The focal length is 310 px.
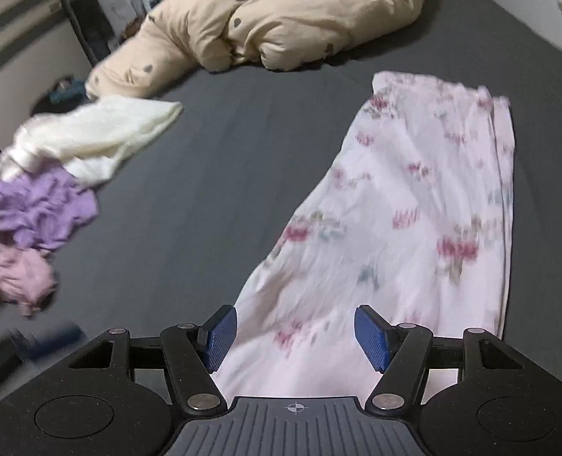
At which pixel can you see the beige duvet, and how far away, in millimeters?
(279, 11), 486 millimeters

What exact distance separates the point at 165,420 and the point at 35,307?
45.1 cm

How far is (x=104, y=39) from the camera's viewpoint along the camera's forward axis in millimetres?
1709

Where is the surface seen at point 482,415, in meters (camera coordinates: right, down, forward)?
(0.038, 0.036, 0.043)

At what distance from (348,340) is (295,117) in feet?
1.123

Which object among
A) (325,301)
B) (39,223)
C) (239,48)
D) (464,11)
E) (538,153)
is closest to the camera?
(325,301)

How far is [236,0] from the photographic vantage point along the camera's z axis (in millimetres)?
539

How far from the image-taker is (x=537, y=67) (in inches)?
17.43

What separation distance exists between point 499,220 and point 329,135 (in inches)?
9.83

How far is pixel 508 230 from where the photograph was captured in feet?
0.877

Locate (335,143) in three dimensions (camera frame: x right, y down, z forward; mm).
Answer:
(72, -114, 408)

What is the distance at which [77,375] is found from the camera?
2.18 inches

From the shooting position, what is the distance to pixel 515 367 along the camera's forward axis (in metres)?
0.057

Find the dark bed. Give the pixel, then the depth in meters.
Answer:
[229, 180], 0.409 meters

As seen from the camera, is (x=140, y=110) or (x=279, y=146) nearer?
(x=279, y=146)

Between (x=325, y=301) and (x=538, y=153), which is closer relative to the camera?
(x=325, y=301)

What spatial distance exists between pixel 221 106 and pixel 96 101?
36.9 cm

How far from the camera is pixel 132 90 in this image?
1.959 feet

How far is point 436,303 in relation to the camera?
0.247m
